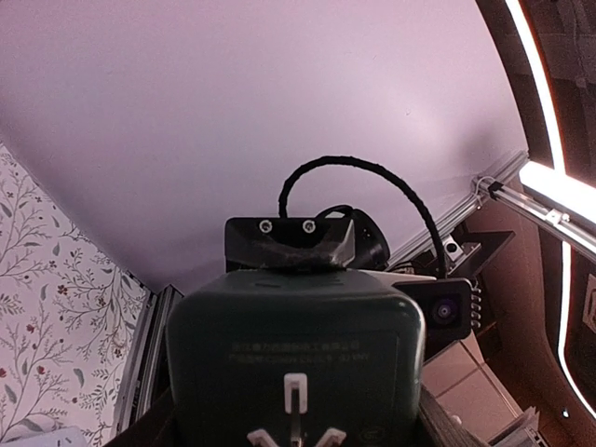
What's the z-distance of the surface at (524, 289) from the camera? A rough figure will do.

278 cm

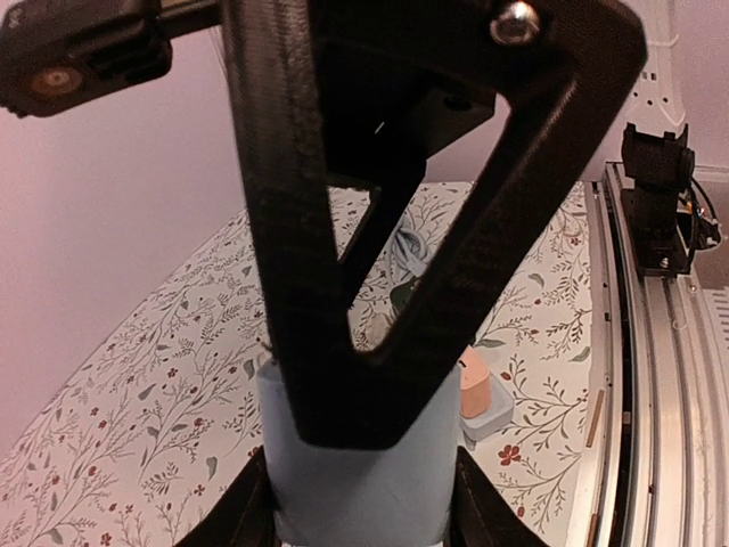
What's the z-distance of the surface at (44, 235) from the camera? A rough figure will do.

47 cm

